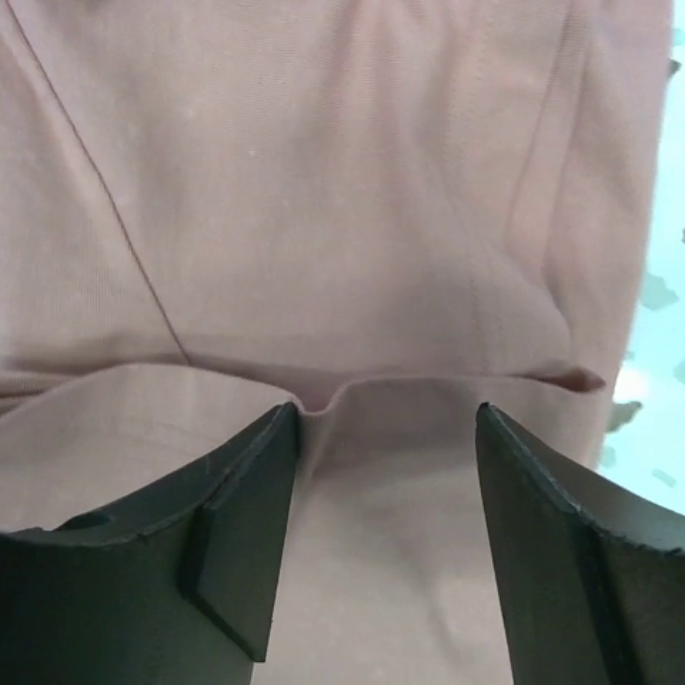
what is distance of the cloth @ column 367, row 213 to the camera 0.165 meters.
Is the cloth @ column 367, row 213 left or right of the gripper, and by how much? Something like 0.005 meters left.
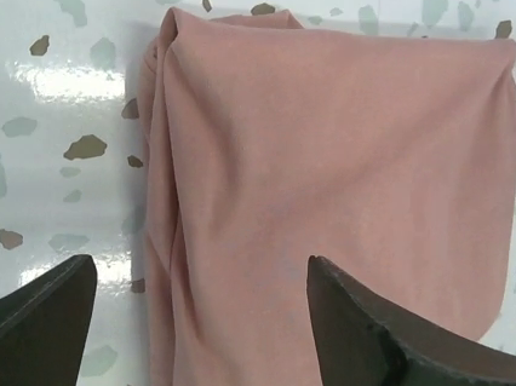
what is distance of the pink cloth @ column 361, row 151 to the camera 0.234 meters.
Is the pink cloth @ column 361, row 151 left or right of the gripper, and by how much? Something like 0.076 meters right.
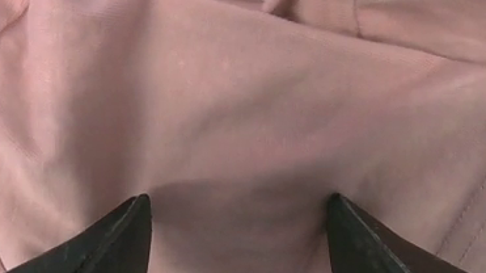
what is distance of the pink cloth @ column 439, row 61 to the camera 0.137 meters.
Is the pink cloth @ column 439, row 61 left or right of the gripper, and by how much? Something like 0.054 meters right.
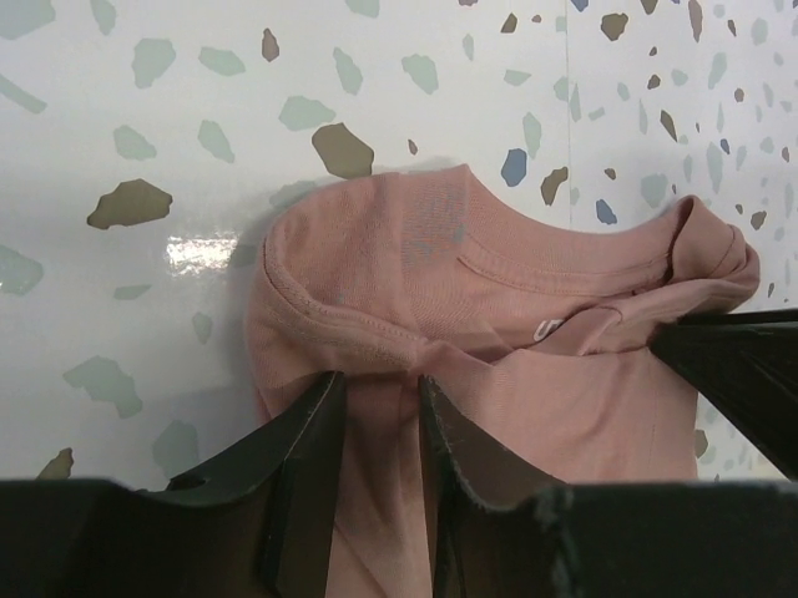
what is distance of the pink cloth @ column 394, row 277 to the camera 0.153 meters.
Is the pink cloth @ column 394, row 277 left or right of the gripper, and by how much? Something like 0.004 meters right.
